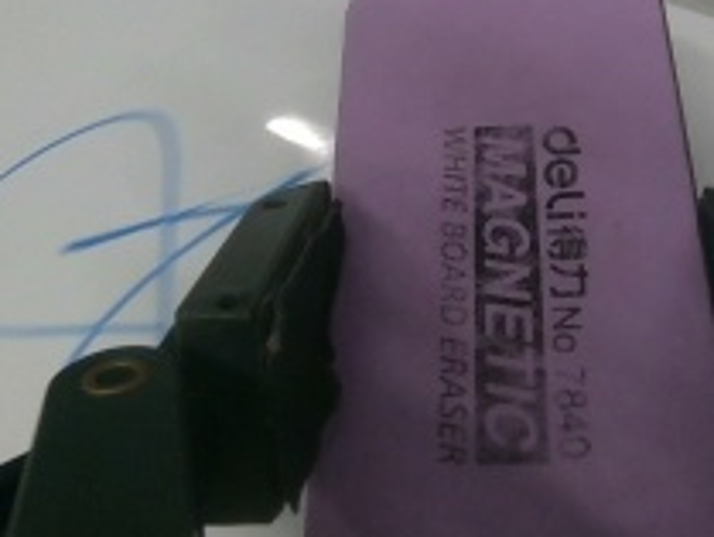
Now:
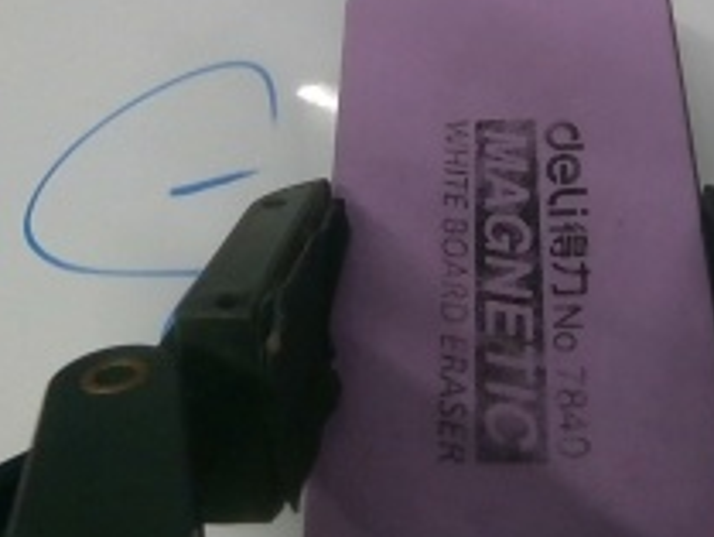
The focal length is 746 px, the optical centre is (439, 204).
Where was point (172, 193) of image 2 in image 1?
[67, 248]
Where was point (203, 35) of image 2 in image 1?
[103, 88]
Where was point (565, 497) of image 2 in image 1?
moved
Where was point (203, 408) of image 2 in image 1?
on the gripper
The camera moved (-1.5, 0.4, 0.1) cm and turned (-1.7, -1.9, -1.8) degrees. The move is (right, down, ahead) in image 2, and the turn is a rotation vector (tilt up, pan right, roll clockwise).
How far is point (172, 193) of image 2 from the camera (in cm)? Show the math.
Match in image 1: (67, 248)
Lens distortion: small
With the camera's turn undone = (67, 248) rotated by (1.7, 1.9, 1.8) degrees = (97, 214)
Shift in x = 97 - 172 = -75 px
Pixels from centre = 97 - 439 = -342 px
Depth = (focal length × move right - pixels from centre × move ahead) / shift = (746 × (-1.5) - (-342) × 0.1) / (-75) = (-1119 - (-34.2)) / (-75) = -1084.8 / (-75) = 14.5 cm
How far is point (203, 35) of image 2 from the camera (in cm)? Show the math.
Match in image 1: (103, 88)
Lens distortion: small
With the camera's turn undone = (103, 88) rotated by (1.7, 1.9, 1.8) degrees = (135, 57)
Shift in x = 135 - 203 = -68 px
Pixels from centre = 135 - 439 = -304 px
Depth = (focal length × move right - pixels from centre × move ahead) / shift = (746 × (-1.5) - (-304) × 0.1) / (-68) = (-1119 - (-30.4)) / (-68) = -1088.6 / (-68) = 16.0 cm
